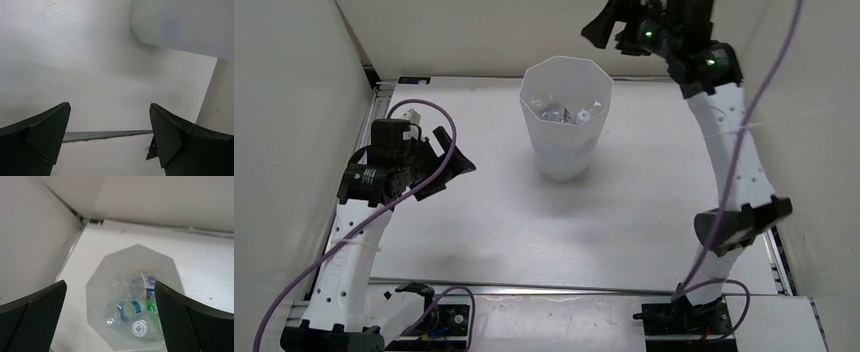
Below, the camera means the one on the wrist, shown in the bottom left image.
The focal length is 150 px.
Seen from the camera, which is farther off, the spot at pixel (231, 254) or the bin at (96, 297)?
My answer is the spot at pixel (231, 254).
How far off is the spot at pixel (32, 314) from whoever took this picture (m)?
0.09m, roughly.
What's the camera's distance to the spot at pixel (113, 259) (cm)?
That's 37cm.
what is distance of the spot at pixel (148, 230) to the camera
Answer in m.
Looks like 0.68m.
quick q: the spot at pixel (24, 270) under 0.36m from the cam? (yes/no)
No.
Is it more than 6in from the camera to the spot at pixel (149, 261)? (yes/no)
Yes.
